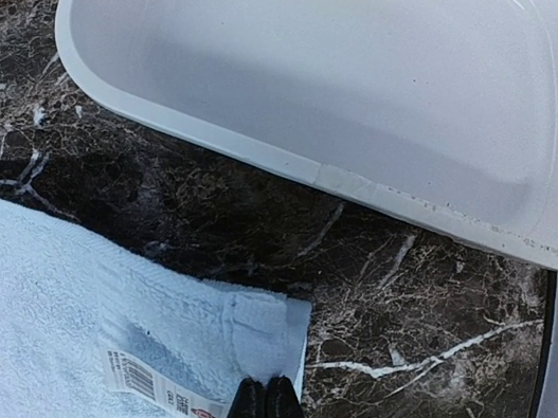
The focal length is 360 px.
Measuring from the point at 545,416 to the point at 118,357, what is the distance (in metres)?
0.415

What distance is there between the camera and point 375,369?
0.217 m

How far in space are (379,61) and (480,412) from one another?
277 mm

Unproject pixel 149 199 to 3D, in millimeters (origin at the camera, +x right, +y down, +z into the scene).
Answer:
(-76, -6, 204)

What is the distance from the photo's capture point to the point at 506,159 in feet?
0.783

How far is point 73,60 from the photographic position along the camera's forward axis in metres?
0.126

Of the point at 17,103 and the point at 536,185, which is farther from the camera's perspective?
the point at 536,185

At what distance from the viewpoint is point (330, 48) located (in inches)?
8.80

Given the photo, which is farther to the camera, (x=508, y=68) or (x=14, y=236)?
(x=508, y=68)

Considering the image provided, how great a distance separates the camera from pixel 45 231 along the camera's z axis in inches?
7.10

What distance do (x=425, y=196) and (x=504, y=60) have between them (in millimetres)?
148

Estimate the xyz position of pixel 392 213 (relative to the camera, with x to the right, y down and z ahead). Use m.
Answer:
(0.045, 0.002, 0.140)

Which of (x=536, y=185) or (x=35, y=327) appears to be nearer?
(x=35, y=327)

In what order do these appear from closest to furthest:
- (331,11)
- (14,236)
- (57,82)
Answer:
(14,236) → (57,82) → (331,11)

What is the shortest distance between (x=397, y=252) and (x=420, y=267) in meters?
0.021

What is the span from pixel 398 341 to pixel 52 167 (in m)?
0.250

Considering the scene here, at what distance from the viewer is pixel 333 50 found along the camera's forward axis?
224 millimetres

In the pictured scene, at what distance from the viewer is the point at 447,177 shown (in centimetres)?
23.0

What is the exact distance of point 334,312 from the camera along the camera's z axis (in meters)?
0.216

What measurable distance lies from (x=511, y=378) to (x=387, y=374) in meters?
0.124

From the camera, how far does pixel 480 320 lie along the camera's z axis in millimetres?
231

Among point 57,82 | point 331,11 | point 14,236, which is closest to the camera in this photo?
point 14,236

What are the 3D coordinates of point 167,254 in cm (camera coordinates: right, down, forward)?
(-6.5, 2.7, 20.4)
